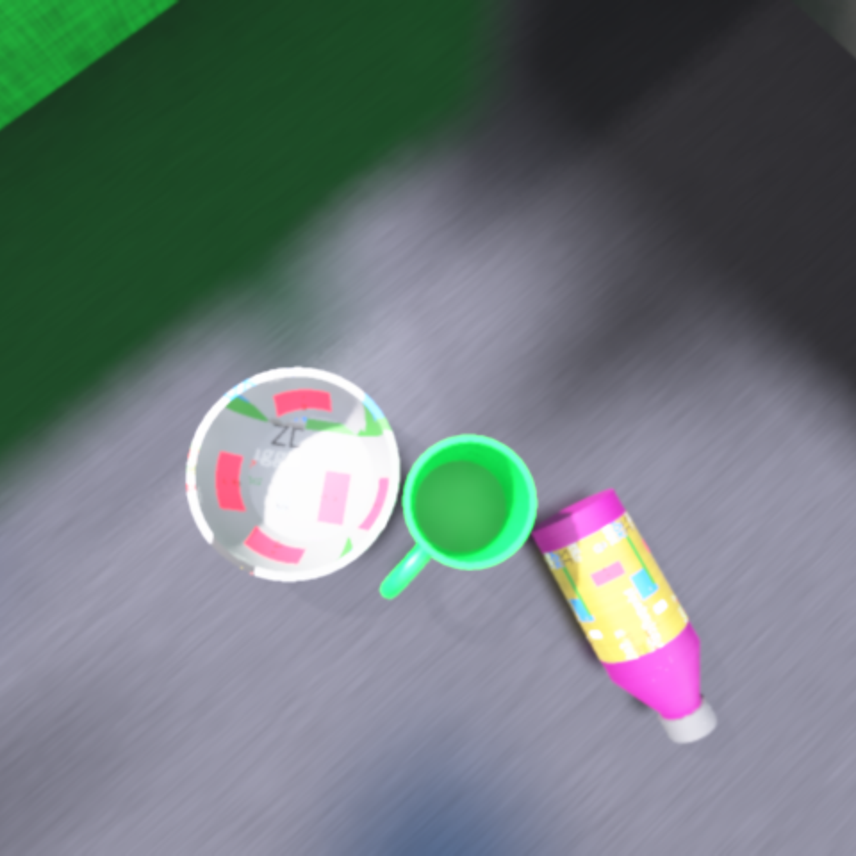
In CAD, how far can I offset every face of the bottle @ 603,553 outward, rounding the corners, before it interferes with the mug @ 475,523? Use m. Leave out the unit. 0.012
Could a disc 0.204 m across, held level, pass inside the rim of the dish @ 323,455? no
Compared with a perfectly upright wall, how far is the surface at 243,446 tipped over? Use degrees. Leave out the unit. 32
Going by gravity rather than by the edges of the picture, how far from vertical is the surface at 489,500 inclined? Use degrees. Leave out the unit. 90
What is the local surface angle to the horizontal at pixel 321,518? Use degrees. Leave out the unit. 0
